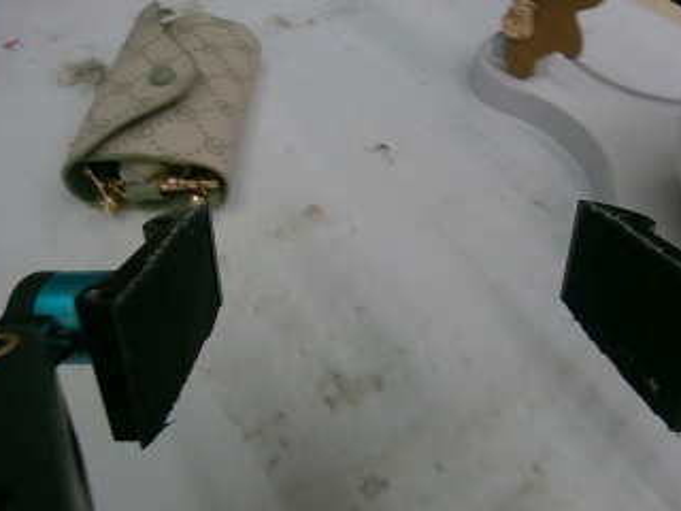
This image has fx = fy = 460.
**Question:** Is pixel (x=522, y=294) nearer to the camera than pixel (x=267, y=171), or the other way round?
**Answer:** That's pixel (x=522, y=294).

**Question:** I want to know how far pixel (x=445, y=450) is from the camera. (Unit: mm)
**Answer:** 141 millimeters.

**Question:** Give me the range from the camera to the pouch. (Unit: mm)
**Answer:** The camera is 187 millimeters from the pouch.

